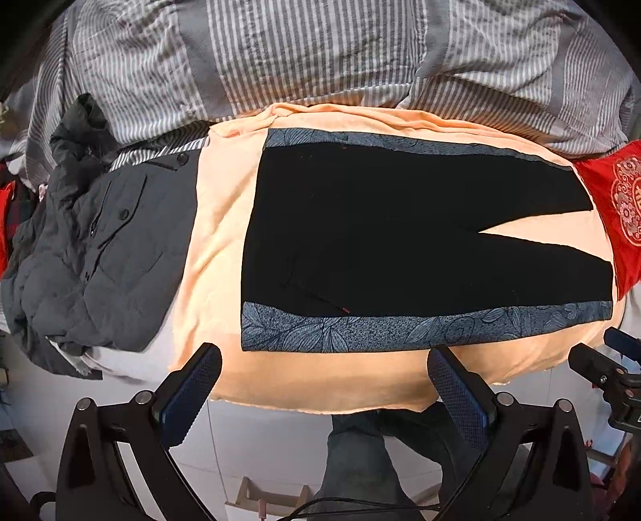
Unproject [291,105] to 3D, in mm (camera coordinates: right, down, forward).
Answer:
(-50, -314, 382)

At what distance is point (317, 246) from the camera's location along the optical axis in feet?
1.104

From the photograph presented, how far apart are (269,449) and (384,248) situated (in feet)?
3.057

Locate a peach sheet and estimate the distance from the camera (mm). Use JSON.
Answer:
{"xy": [216, 224], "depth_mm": 362}

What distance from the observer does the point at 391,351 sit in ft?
0.982

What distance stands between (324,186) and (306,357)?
0.249 m

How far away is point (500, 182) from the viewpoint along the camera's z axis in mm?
340

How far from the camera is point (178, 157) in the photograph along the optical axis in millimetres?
407

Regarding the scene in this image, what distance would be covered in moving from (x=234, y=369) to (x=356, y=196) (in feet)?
1.014

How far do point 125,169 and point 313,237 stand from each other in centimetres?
48.0

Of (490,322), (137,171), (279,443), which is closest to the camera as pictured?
(490,322)

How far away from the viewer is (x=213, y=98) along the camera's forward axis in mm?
305

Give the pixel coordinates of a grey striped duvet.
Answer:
(320, 52)

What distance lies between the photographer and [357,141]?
0.378m

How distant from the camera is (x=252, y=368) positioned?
1.019 feet

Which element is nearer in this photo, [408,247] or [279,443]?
[408,247]

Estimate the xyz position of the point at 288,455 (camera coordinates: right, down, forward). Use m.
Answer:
(-0.121, 0.745, 0.785)

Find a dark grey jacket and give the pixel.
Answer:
(100,256)

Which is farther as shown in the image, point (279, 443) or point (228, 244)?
point (279, 443)

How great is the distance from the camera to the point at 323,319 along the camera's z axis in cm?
31.3
